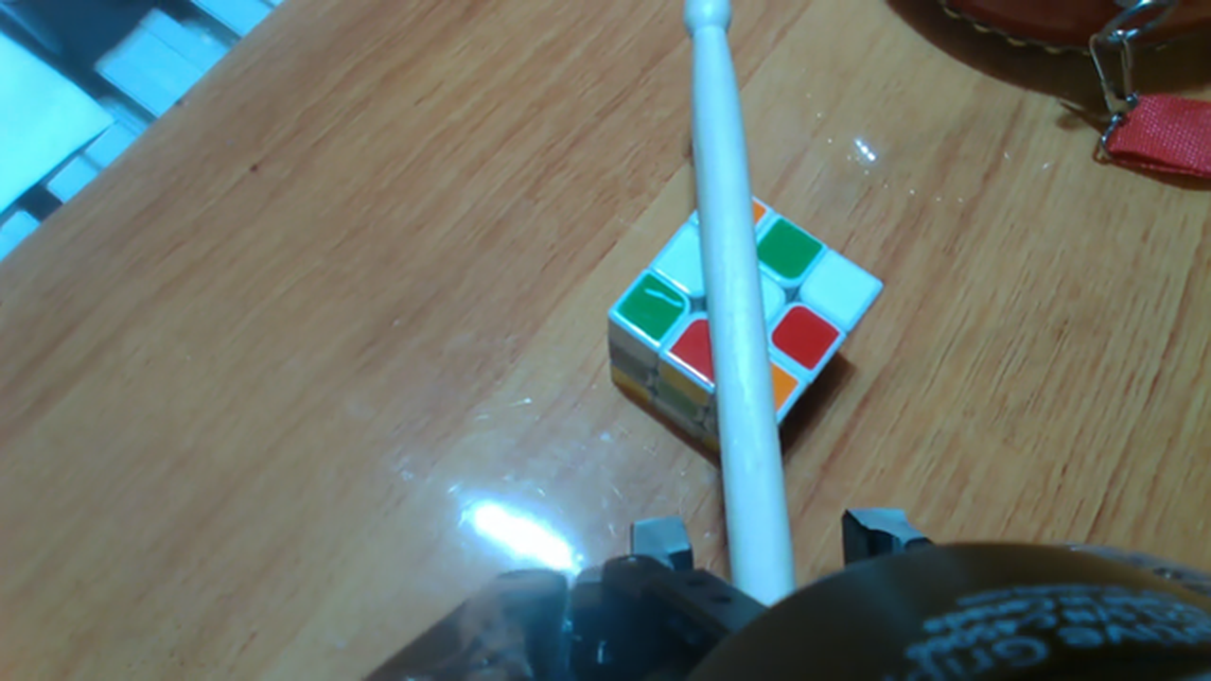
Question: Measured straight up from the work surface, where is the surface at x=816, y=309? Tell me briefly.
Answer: Its height is 55 millimeters.

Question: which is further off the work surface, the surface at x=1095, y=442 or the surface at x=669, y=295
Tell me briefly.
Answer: The surface at x=669, y=295 is higher.

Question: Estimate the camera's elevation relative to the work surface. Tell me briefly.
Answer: The camera is at 270 millimeters.

